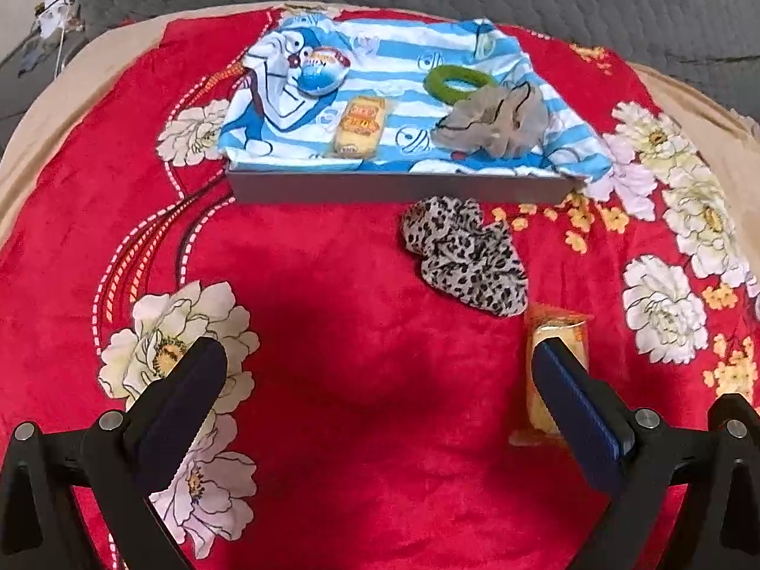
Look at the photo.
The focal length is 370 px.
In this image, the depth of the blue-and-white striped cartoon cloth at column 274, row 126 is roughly 33 centimetres.
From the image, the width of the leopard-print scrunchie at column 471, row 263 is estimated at 7 centimetres.
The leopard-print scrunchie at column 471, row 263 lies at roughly 24 centimetres from the camera.
